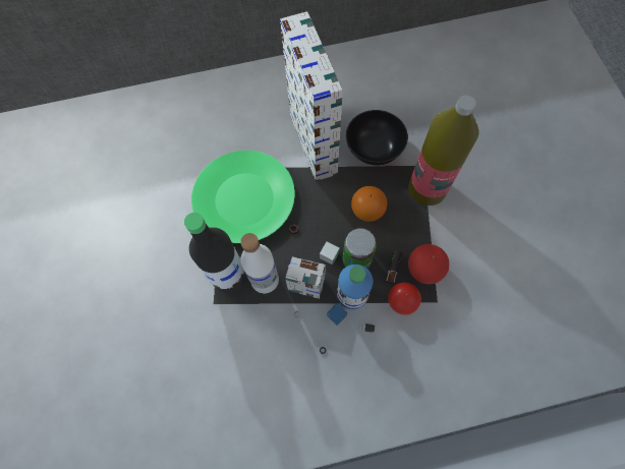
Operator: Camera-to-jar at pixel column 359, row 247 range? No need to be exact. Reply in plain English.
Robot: The jar at pixel column 359, row 247 sits about 911 millimeters away.
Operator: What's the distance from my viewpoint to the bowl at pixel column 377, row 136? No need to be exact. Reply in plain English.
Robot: Around 1125 millimeters.
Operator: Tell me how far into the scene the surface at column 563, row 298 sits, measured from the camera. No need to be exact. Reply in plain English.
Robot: Its depth is about 977 millimeters.
